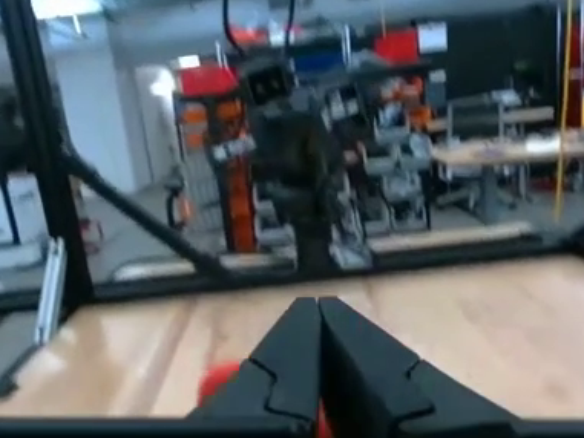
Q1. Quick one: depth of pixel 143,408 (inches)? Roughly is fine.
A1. 17 in

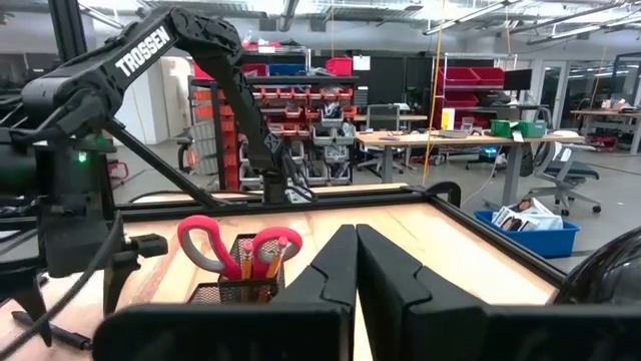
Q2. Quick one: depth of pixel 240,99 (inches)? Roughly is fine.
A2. 23 in

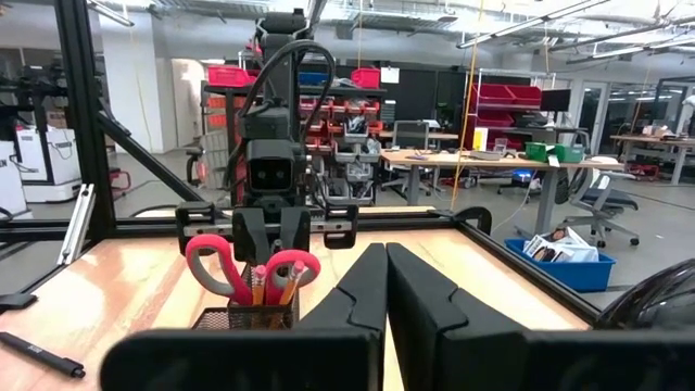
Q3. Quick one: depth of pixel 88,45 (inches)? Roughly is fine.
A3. 23 in

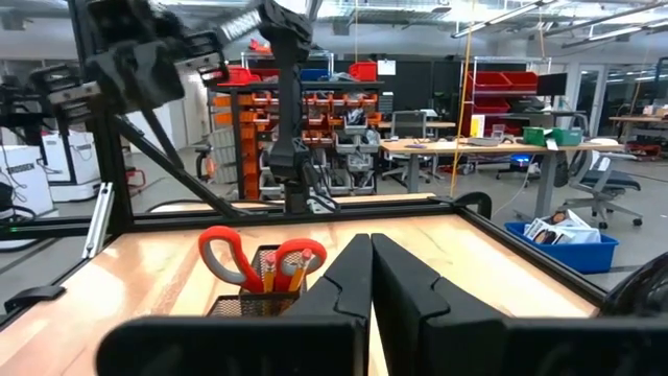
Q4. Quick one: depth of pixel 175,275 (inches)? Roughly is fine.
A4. 20 in

